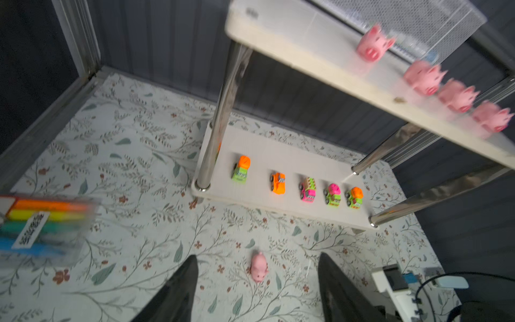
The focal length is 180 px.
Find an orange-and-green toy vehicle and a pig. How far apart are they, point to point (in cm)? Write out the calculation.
Orange-and-green toy vehicle: at (242, 165), depth ≈ 38.1 cm
Pig: at (374, 44), depth ≈ 21.3 cm
Gap in the image plane ≈ 21.9 cm
Depth gap = 38.1 − 21.3 = 16.8 cm
Total distance = √(gap in the image plane² + depth gap²) = √(21.9² + 16.8²) = 27.6 cm
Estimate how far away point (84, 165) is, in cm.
35.7
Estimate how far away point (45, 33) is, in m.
0.390
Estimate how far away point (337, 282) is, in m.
0.073
